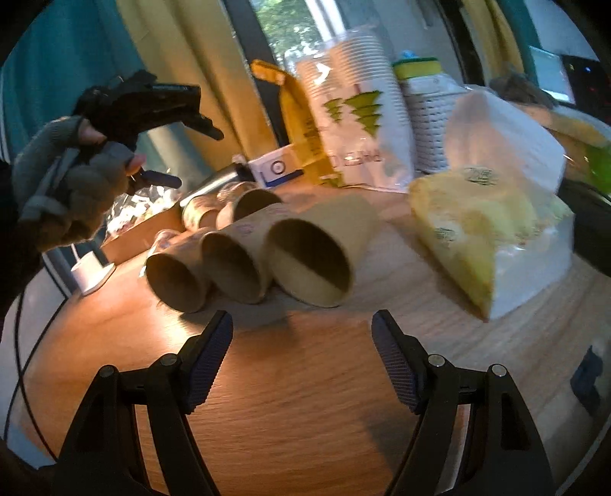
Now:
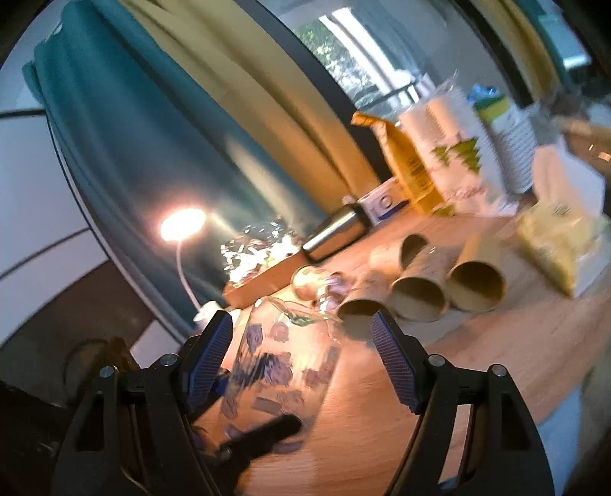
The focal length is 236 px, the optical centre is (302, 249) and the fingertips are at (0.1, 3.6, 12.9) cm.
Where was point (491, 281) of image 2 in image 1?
[334, 259]
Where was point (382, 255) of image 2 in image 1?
[224, 212]
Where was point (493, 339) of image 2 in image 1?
[321, 352]
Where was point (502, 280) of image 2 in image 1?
[347, 261]
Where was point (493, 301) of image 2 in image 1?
[340, 293]
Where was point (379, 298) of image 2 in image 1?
[186, 258]
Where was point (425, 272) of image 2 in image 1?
[239, 230]
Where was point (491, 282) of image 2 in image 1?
[335, 262]
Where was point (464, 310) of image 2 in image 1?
[296, 298]
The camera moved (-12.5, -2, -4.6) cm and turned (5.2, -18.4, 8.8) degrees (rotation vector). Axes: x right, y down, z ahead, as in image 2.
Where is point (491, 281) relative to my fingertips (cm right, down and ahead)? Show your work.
Match in image 1: (334, 259)
Lens distortion: too large to triangulate
Depth by eye ≈ 20.4 cm
Right of the camera ≈ 21.7 cm
Down from the camera ≈ 3.6 cm
Offset = (right, down, depth) - fingertips = (21.7, 3.6, 20.4) - (0.1, 3.6, 12.9) = (21.6, 0.0, 7.5) cm
Is that point where the fingertips would close? no
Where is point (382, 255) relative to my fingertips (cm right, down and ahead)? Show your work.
Match in image 1: (224, 212)
Lens distortion: too large to triangulate
Depth by eye ≈ 33.3 cm
Right of the camera ≈ 11.8 cm
Down from the camera ≈ 0.9 cm
Offset = (right, down, depth) - fingertips = (11.8, 0.9, 33.3) - (0.1, 3.6, 12.9) = (11.7, -2.7, 20.4) cm
Is that point where the fingertips would close? no
